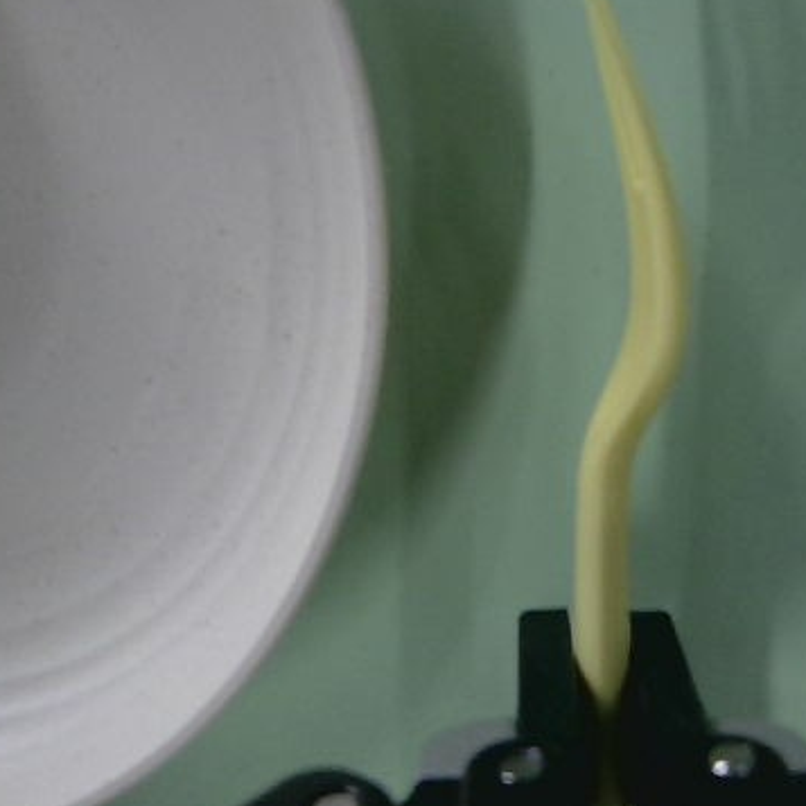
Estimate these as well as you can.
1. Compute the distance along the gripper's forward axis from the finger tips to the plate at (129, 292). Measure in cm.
2.2
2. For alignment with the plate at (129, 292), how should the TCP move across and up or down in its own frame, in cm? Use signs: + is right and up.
(-7.8, 5.7)
